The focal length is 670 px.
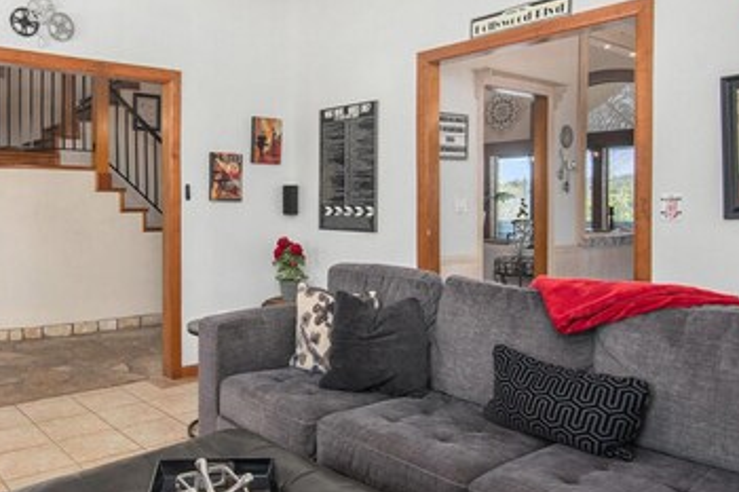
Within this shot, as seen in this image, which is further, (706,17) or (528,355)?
(706,17)

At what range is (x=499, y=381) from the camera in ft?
8.41

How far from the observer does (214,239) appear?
477cm

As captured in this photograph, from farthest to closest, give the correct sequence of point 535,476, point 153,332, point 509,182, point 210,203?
1. point 509,182
2. point 153,332
3. point 210,203
4. point 535,476

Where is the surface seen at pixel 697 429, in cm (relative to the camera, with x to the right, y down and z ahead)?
(94, 53, 224)

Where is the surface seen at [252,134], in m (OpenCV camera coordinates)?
(-0.90, -0.85, 4.93)

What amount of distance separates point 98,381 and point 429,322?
2.65m

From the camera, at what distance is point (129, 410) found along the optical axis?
3888 mm

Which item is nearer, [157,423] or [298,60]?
[157,423]

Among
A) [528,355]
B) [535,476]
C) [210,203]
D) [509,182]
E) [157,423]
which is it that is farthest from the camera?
[509,182]

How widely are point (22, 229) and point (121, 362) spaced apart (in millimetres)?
1644

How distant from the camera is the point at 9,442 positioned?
10.8ft

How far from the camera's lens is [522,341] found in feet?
8.65

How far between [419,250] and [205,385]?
1.77 m

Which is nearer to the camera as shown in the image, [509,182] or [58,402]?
[58,402]

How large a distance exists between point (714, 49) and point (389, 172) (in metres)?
1.98

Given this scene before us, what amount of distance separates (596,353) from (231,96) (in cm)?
326

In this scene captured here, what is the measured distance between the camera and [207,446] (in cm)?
219

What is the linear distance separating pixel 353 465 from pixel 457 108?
2.98 metres

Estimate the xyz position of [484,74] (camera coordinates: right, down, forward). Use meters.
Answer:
(0.82, -1.27, 5.00)

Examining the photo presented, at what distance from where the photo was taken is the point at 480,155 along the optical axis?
4.92 m

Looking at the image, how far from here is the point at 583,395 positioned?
91.8 inches

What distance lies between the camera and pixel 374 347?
2841 mm
